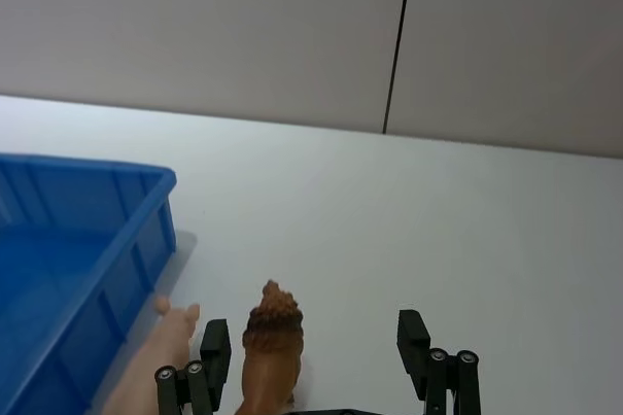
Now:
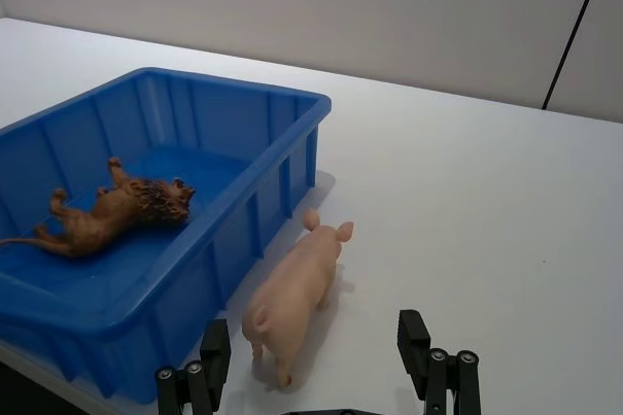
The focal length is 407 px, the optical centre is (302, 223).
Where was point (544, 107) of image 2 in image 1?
[384, 131]
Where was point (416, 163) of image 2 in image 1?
[273, 207]
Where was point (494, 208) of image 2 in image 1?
[341, 243]
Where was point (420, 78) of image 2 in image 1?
[275, 113]
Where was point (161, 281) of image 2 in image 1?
out of view
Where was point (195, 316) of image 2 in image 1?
out of view
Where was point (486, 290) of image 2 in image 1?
[333, 330]
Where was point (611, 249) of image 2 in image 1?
[433, 267]
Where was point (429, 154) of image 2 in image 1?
[285, 196]
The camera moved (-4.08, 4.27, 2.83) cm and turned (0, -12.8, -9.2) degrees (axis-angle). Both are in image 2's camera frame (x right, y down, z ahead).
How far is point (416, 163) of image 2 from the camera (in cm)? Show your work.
In image 1: (273, 207)
Lens distortion: small
Without the rotation = (273, 207) rotated by (0, 12.8, 9.2) degrees = (367, 210)
Disparity in x = 367 - 416 = -49 px
Pixels from centre = 367 - 302 = 65 px
Depth = (focal length × move right - pixels from centre × move ahead) / disparity = (407 × (-4.08) - 65 × 2.83) / (-49) = (-1660.56 - 183.95) / (-49) = -1844.51 / (-49) = 37.6 cm
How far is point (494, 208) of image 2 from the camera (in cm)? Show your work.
In image 1: (341, 243)
Lens distortion: small
Without the rotation = (341, 243) rotated by (0, 12.8, 9.2) degrees = (432, 258)
Disparity in x = 432 - 494 = -62 px
Pixels from centre = 432 - 302 = 130 px
Depth = (focal length × move right - pixels from centre × move ahead) / disparity = (407 × (-4.08) - 130 × 2.83) / (-62) = (-1660.56 - 367.9) / (-62) = -2028.46 / (-62) = 32.7 cm
